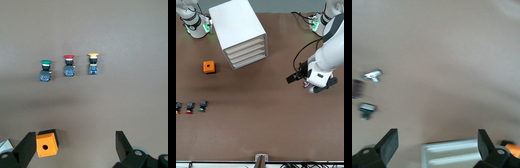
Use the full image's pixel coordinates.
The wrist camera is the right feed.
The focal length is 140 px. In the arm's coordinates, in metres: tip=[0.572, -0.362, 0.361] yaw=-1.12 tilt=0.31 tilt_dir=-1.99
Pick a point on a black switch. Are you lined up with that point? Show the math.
Black switch: at (367, 109)
Where the gripper would land: (423, 72)
Error right in the image ≈ -0.211 m
Error up in the image ≈ -0.116 m
Image right, in the arm's axes = (cos(yaw), sin(yaw)) = (cos(-1.12), sin(-1.12)) = (0.436, -0.900)
Image up, in the arm's axes = (-sin(yaw), cos(yaw)) = (0.900, 0.436)
Move = error right · image right + error up · image up = -0.211 · (0.436, -0.900) + (-0.116) · (0.900, 0.436) = (-0.196, 0.139) m
New position = tip + move = (0.572, -0.362) + (-0.196, 0.139) = (0.376, -0.223) m
Length of the move = √((-0.196)² + 0.139²) = 0.240 m
Lined up (within 0.02 m)? 0.240 ≥ 0.02, so no
